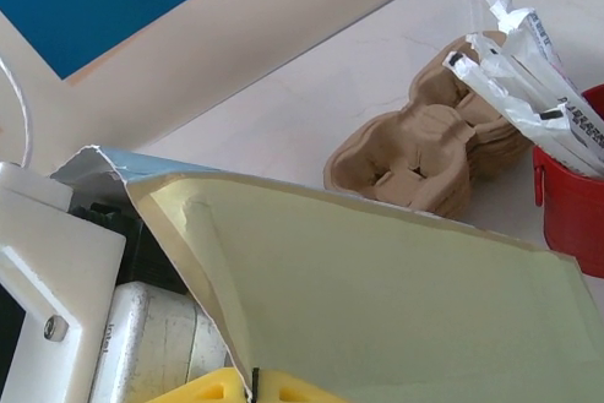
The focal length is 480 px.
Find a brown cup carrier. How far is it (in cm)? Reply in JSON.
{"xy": [417, 157], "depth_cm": 42.6}
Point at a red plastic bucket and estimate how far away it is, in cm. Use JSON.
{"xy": [592, 216], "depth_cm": 32.0}
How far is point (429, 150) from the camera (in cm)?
40.8
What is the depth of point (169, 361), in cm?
9.3
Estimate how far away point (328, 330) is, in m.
0.119
